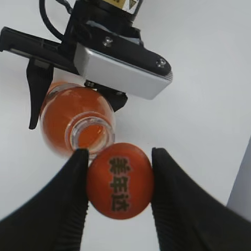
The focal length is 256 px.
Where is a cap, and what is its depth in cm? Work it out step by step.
Position in the image: (119, 180)
Edges: (120, 142), (120, 219)
Span in the image = 219 - 142 = 77 px
Real span ≈ 3.0 cm
Depth = focal length · real span / span in the image = 256 · 3.0 / 77 = 10.0 cm
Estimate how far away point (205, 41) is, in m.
0.458
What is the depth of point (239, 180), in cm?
63.8
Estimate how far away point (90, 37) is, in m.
0.179
